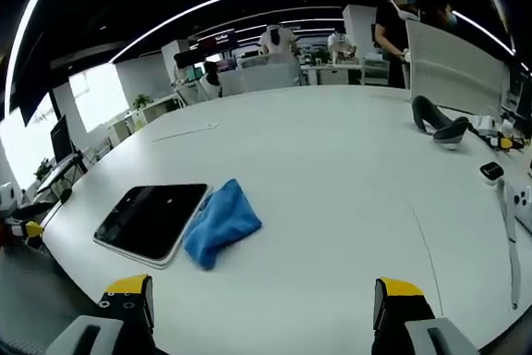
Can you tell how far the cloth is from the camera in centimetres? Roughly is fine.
Approximately 23 cm.
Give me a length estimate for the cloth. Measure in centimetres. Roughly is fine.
10 cm.
